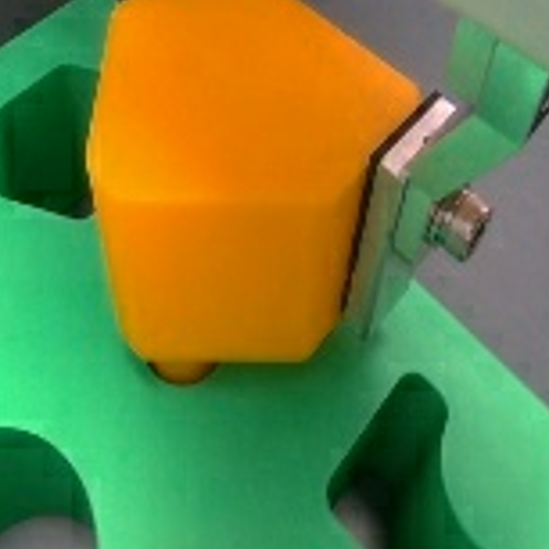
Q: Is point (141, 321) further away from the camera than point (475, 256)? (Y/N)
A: N.
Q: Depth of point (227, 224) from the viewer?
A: 0.099 metres.
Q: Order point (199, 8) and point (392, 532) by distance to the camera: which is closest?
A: Point (199, 8).
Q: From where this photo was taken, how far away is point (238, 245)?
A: 0.102 metres.
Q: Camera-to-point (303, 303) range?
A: 0.112 metres.
